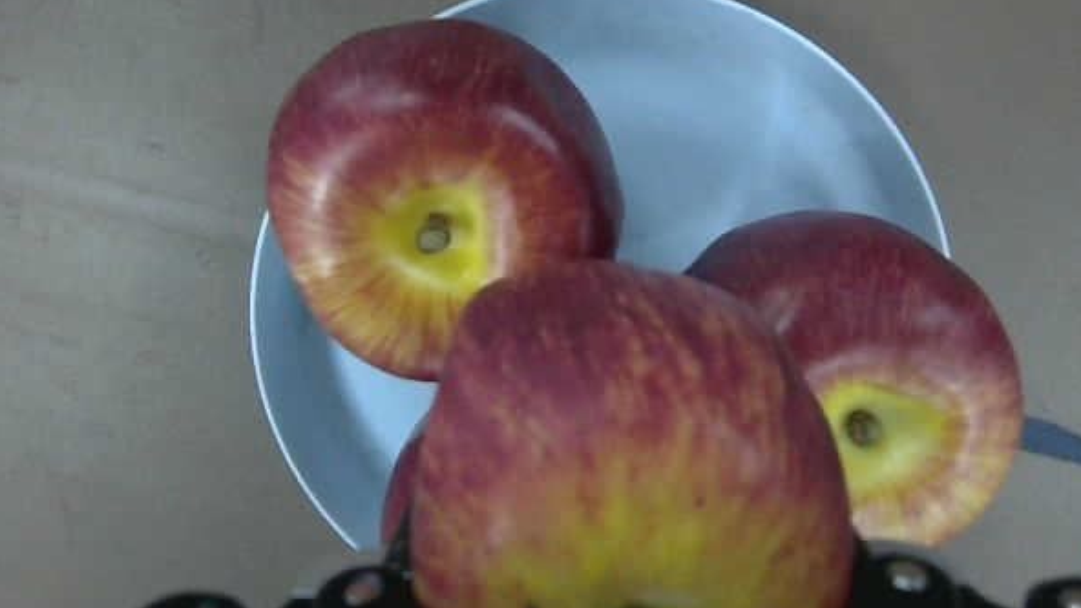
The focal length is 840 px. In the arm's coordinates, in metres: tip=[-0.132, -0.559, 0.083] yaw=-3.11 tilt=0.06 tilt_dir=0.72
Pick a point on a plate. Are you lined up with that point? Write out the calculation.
Plate: pixel (747, 136)
Where the gripper would land: (606, 355)
Offset right in the picture ≈ 0.038 m
Offset up in the picture ≈ 0.064 m
Picture right, in the arm's axes = (cos(yaw), sin(yaw)) = (cos(-3.11), sin(-3.11)) = (-1.000, -0.032)
Picture up, in the arm's axes = (-sin(yaw), cos(yaw)) = (0.032, -1.000)
Move = offset right * picture right + offset up * picture up = 0.038 * (-1.000, -0.032) + 0.064 * (0.032, -1.000) = (-0.036, -0.065) m
Target = tip + move = (-0.132, -0.559) + (-0.036, -0.065) = (-0.168, -0.624) m
Length of the move = sqrt((-0.036)^2 + (-0.065)^2) = 0.074 m
Lined up (within 0.02 m)? 0.074 >= 0.02, so no
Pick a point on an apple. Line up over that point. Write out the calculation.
Apple: pixel (619, 484)
Where the gripper would land: (606, 355)
Offset right in the picture ≈ 0.000 m
Offset up in the picture ≈ 0.032 m, ignoring height (the point only appears below the landing spot because of the viewpoint)
Picture right, in the arm's axes = (cos(yaw), sin(yaw)) = (cos(-3.11), sin(-3.11)) = (-1.000, -0.032)
Picture up, in the arm's axes = (-sin(yaw), cos(yaw)) = (0.032, -1.000)
Move = offset right * picture right + offset up * picture up = 0.000 * (-1.000, -0.032) + 0.032 * (0.032, -1.000) = (0.001, -0.032) m
Target = tip + move = (-0.132, -0.559) + (0.001, -0.032) = (-0.131, -0.591) m
Length of the move = sqrt(0.001^2 + (-0.032)^2) = 0.032 m
Lined up already (within 0.02 m)? 0.032 >= 0.02, so no
